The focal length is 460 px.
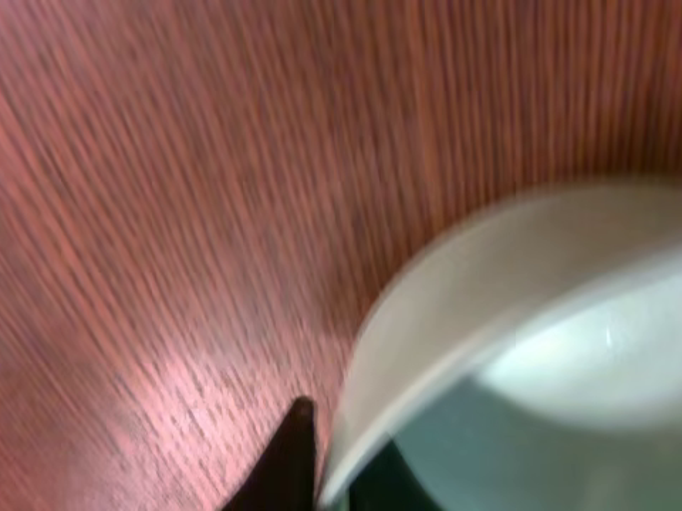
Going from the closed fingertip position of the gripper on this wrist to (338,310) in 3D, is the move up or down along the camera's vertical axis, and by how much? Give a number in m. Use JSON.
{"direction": "up", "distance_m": 0.022}

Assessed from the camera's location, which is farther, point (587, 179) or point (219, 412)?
point (219, 412)

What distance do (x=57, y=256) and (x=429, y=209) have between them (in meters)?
0.076

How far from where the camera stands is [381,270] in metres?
0.098

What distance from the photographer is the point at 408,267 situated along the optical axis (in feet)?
0.322

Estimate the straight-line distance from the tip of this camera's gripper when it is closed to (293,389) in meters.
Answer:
0.019

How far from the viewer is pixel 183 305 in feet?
0.328

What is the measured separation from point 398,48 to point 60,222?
2.85 inches

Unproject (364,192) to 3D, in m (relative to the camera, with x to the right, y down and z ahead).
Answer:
(0.005, -0.012, 0.091)

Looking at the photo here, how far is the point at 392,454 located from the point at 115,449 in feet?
0.282

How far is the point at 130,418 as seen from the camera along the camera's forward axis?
0.114m

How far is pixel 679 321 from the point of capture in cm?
10.8

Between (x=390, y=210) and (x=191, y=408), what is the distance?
69 mm

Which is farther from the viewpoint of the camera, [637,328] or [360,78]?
[637,328]

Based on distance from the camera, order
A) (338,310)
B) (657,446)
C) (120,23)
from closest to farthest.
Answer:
(120,23) < (338,310) < (657,446)

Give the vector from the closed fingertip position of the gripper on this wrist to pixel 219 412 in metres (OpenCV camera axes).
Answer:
(-0.028, 0.005, 0.019)

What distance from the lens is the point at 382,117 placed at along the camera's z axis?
8.4cm

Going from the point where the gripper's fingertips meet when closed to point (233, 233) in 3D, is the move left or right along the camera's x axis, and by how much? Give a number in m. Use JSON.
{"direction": "left", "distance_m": 0.020}

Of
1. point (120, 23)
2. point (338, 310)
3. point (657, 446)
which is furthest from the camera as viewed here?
point (657, 446)

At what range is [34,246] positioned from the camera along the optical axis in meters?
0.092

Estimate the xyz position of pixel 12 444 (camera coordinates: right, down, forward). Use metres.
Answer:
(-0.084, 0.049, 0.116)

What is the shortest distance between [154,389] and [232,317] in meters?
0.029

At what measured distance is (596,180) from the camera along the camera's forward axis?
92 millimetres

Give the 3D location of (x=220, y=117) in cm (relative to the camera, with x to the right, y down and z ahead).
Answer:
(-2.2, -2.5, 8.3)

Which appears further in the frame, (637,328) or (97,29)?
(637,328)

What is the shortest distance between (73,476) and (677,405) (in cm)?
16.1

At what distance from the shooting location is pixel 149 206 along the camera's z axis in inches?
3.53
